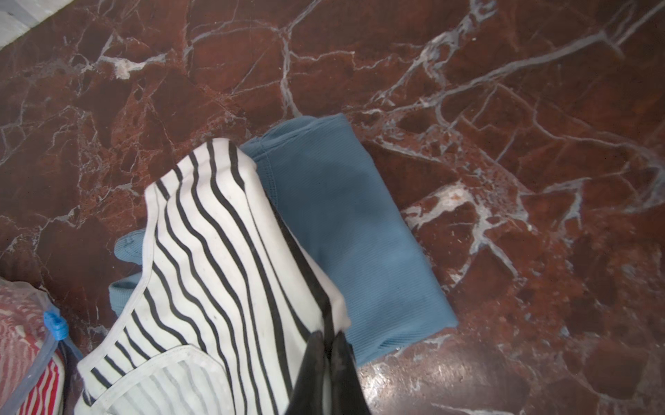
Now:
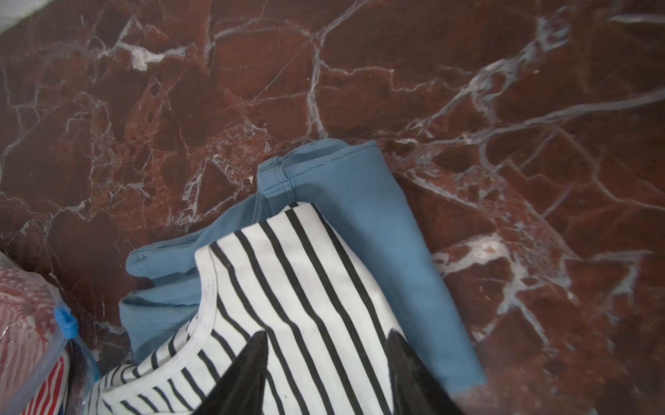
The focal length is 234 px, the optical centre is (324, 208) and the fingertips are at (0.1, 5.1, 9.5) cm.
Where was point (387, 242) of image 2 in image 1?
[358, 202]
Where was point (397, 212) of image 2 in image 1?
[367, 172]
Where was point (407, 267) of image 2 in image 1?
[379, 223]
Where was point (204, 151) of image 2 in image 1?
[189, 145]
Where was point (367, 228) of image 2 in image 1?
[340, 191]
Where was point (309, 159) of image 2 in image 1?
[284, 134]
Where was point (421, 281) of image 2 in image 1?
[392, 235]
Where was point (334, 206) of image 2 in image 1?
[308, 173]
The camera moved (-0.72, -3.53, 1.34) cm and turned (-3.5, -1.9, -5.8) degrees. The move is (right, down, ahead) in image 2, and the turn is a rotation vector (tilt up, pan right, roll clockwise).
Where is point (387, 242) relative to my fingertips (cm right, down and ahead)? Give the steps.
Match in image 1: (358, 202)
Lens distortion: small
Corrected for the turn = (358, 202) rotated by (3.5, 1.9, 5.8) degrees = (367, 192)
Disparity in y = 192 - 242 = -50 px
Pixels from centre = 192 - 208 = -16 px
Depth = (focal length * move down - pixels from centre * move ahead) / disparity = (234 * (-3.53) - (-16) * 1.34) / (-50) = (-826.02 - (-21.44)) / (-50) = -804.58 / (-50) = 16.1 cm
Right of the camera = (x - centre x) * depth / focal length = (387 - 324) * 16.1 / 234 = 4.3 cm
Down from the camera = (y - centre y) * depth / focal length = (242 - 208) * 16.1 / 234 = 2.3 cm
From the fingertips = (right, down, depth) - fingertips = (4.3, 2.3, 16.1) - (0.1, 5.1, 9.5) = (4.2, -2.8, 6.6) cm
Between the fingers? no
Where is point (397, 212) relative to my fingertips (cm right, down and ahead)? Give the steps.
Match in image 1: (367, 172)
Lens distortion: small
Corrected for the turn = (367, 172) rotated by (3.5, 1.9, 5.8) degrees = (380, 162)
Disparity in y = 162 - 212 = -50 px
Pixels from centre = 162 - 208 = -46 px
Depth = (focal length * move down - pixels from centre * move ahead) / disparity = (234 * (-3.53) - (-46) * 1.34) / (-50) = (-826.02 - (-61.64)) / (-50) = -764.38 / (-50) = 15.3 cm
Right of the camera = (x - centre x) * depth / focal length = (397 - 324) * 15.3 / 234 = 4.8 cm
Down from the camera = (y - centre y) * depth / focal length = (212 - 208) * 15.3 / 234 = 0.3 cm
From the fingertips = (right, down, depth) - fingertips = (4.8, 0.3, 15.3) - (0.1, 5.1, 9.5) = (4.7, -4.8, 5.8) cm
Between the fingers? no
